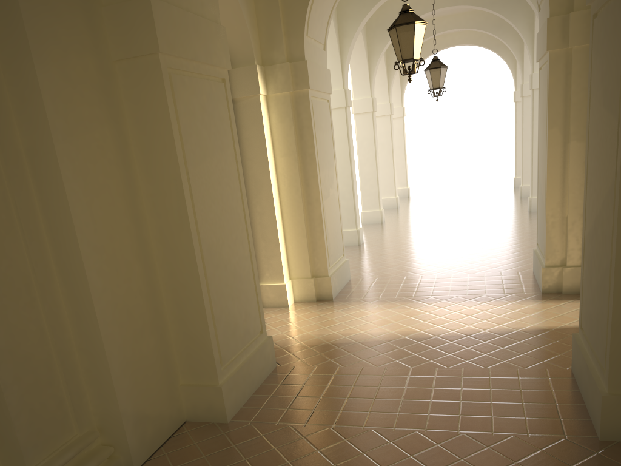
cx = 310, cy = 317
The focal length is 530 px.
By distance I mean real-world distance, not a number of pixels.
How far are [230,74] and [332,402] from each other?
5728 millimetres

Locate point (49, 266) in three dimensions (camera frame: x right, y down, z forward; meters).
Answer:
(-2.14, -0.42, 4.35)

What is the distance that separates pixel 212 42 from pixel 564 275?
6.15 meters

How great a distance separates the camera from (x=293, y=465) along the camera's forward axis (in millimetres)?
4698

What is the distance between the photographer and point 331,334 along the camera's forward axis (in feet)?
25.9

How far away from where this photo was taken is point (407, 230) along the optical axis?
16024mm

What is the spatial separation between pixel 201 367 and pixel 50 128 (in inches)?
102

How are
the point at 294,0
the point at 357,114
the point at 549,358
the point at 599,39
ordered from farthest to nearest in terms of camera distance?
the point at 357,114
the point at 294,0
the point at 549,358
the point at 599,39

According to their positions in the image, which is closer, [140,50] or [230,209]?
[140,50]

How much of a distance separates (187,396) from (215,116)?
2.96 metres

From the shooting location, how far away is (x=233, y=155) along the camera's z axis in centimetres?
596

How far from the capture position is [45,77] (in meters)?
3.96

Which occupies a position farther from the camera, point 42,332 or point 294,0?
point 294,0

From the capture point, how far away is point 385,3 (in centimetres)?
1596

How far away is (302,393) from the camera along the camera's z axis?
6075 millimetres

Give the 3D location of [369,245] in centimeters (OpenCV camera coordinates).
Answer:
(158, -196, 1438)

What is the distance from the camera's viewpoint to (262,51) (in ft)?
28.1

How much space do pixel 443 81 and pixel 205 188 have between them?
7884 mm

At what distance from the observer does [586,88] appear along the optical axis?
7488 millimetres

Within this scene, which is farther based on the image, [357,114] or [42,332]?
[357,114]

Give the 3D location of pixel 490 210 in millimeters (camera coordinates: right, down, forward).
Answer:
(6040, -3589, 17838)

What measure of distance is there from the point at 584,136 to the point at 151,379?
270 inches

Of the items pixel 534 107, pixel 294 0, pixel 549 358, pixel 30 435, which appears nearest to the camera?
pixel 30 435
